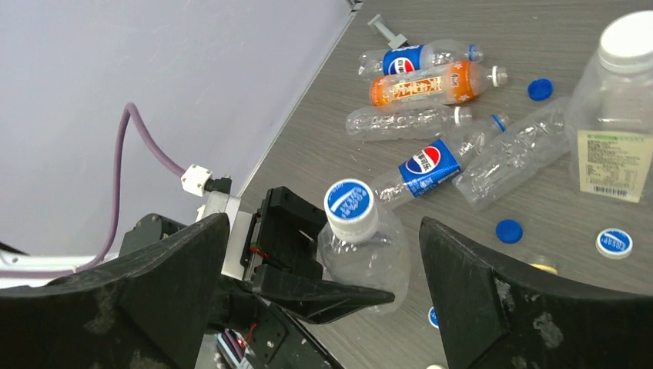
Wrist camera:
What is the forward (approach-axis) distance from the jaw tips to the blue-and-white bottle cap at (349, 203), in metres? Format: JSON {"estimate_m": 0.031}
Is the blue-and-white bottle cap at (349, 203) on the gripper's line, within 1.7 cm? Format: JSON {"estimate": false}
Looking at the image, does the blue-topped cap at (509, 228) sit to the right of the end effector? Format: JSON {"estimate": true}
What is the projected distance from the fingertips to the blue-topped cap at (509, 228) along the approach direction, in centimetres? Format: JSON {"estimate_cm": 14.5}
